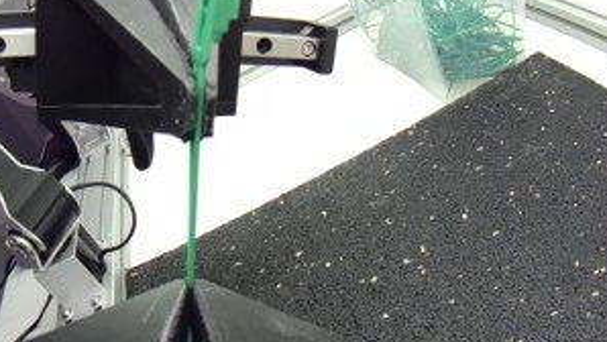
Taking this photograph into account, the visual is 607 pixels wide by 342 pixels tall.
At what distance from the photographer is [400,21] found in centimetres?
53.5

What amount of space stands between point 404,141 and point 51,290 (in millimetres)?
419

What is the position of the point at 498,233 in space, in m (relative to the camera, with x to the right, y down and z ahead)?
(0.171, 0.052, 0.376)

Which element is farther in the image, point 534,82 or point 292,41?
point 534,82

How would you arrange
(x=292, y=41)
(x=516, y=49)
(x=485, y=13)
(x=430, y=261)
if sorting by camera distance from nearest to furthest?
(x=292, y=41) → (x=430, y=261) → (x=485, y=13) → (x=516, y=49)

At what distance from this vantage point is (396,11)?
0.526 m

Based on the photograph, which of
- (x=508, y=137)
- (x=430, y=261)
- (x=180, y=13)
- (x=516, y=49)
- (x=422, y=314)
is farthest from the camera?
(x=516, y=49)

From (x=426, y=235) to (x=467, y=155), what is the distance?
0.355 feet

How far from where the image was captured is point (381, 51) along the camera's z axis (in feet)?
2.209

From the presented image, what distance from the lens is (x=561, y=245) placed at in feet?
1.115

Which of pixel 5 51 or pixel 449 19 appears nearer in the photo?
pixel 5 51

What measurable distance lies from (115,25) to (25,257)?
391 mm

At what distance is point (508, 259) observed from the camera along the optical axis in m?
0.352

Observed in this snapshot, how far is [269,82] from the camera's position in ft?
2.549

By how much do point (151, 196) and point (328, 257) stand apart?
31.9 cm

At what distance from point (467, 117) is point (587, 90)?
0.155 metres

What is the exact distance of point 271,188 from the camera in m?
0.549

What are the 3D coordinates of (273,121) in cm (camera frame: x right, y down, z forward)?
(-4.2, -7.2, 67.3)

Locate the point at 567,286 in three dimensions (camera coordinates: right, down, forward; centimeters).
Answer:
(21.1, 8.6, 31.2)

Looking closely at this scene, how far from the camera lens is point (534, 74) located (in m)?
0.515

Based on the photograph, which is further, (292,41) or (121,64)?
(292,41)

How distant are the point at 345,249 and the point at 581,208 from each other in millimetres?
225

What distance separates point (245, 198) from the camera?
0.553m
